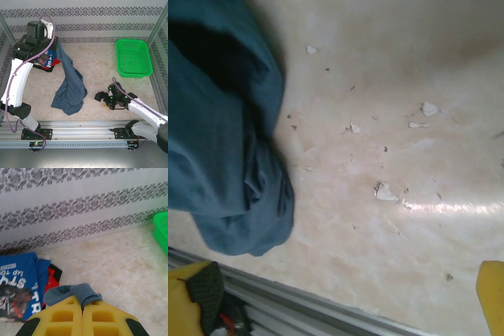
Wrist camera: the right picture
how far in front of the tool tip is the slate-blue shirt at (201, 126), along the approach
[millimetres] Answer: 84 mm
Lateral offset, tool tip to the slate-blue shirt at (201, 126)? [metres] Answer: left by 0.084 m
